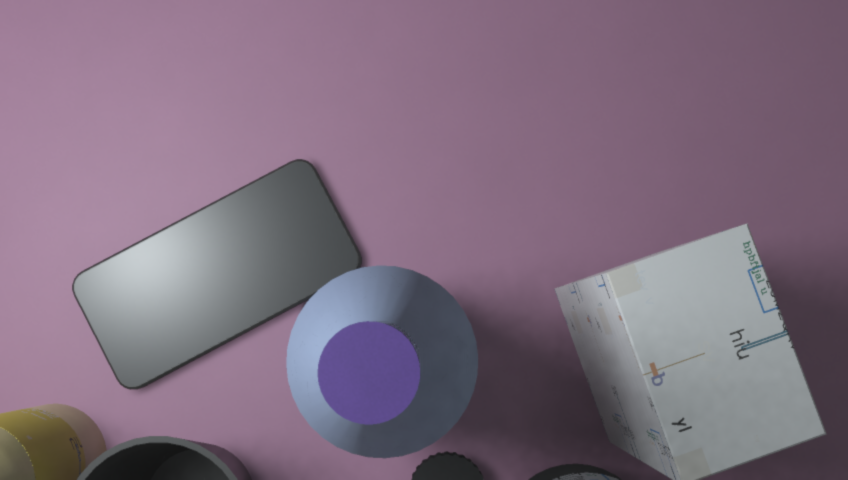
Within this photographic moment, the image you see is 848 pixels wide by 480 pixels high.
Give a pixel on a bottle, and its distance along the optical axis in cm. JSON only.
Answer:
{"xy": [382, 361], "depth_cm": 32.2}

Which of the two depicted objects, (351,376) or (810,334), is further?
(810,334)

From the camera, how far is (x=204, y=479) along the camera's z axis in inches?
24.10

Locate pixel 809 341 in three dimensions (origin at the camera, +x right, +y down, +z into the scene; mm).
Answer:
(218, 57, 623)

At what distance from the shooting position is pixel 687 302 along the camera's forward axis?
44.9cm

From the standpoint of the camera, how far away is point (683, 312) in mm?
449

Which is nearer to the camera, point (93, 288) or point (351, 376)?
point (351, 376)

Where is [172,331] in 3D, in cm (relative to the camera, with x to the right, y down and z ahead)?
(-14.0, 5.1, 61.4)

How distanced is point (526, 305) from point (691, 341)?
0.183 metres

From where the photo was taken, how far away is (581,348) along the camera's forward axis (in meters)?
0.599

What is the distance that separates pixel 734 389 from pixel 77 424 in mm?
345

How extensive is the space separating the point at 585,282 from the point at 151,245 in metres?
0.252

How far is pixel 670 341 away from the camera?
0.448m

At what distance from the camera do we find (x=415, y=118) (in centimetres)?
63.3

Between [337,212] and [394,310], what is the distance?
23.1 centimetres

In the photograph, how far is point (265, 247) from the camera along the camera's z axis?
2.029 feet

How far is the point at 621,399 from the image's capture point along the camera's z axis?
1.717 ft
